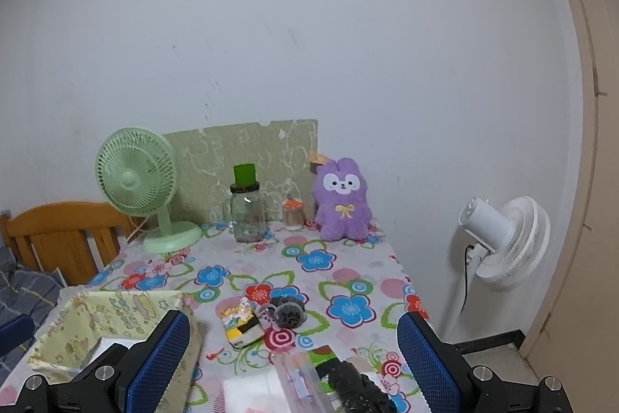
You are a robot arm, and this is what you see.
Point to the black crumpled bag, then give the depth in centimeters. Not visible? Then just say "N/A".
364,403, 24 cm
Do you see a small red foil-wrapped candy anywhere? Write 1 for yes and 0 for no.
0
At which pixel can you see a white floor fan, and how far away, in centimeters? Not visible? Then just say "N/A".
500,243, 61 cm
